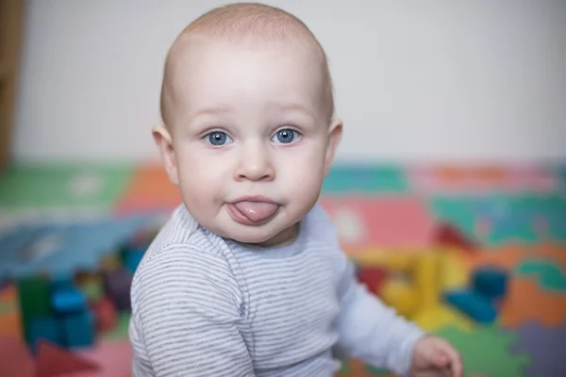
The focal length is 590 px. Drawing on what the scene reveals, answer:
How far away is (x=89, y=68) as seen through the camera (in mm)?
1705

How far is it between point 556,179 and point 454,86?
430 millimetres

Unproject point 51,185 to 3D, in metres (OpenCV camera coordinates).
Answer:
(-0.68, -0.01, 1.72)

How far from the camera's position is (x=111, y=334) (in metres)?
1.02

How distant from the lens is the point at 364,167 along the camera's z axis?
6.11 ft

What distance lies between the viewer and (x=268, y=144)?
543 millimetres

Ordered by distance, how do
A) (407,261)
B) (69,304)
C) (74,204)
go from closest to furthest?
(69,304) < (407,261) < (74,204)

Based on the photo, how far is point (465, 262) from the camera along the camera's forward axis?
130 cm

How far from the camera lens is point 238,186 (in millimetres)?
534

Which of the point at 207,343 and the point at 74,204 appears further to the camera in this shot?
the point at 74,204

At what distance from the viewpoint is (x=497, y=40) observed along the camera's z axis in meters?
1.75

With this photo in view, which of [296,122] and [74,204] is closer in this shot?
[296,122]

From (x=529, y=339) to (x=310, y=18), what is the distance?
0.89 m

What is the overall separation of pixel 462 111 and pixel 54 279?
133 cm

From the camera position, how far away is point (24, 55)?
68.5 inches

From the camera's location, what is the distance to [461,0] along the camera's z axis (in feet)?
5.44

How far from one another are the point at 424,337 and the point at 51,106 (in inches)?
56.9

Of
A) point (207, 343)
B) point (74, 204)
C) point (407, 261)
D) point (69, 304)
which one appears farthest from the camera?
point (74, 204)

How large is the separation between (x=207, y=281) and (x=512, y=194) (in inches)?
54.1

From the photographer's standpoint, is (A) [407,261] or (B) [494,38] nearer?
(A) [407,261]

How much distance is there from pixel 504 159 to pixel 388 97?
18.3 inches

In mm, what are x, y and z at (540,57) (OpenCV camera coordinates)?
(783, -398, 1789)

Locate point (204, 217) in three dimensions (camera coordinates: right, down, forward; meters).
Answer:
(-0.08, 0.03, 0.56)
